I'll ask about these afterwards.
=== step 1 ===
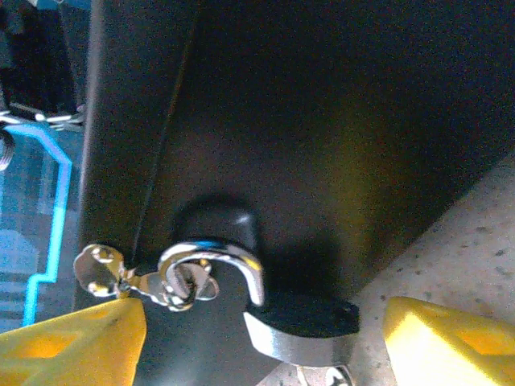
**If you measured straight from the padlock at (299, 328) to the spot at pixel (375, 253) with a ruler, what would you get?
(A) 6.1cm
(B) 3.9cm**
B

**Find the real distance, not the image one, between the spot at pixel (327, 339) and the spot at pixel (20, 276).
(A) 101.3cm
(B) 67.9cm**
B

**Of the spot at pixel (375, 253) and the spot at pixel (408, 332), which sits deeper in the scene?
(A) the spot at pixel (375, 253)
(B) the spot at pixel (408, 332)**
A

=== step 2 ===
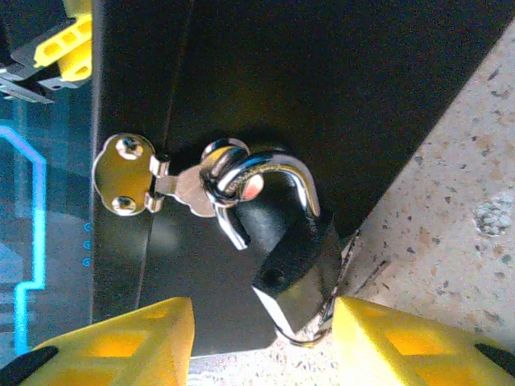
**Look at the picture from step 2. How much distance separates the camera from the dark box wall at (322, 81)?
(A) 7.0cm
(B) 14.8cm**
A

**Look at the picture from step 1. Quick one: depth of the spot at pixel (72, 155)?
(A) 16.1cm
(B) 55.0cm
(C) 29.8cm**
B

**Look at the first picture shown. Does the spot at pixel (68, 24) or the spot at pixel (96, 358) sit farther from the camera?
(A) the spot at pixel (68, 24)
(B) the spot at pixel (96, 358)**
A

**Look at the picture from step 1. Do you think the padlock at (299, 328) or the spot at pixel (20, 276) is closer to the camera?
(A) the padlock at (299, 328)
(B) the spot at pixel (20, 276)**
A

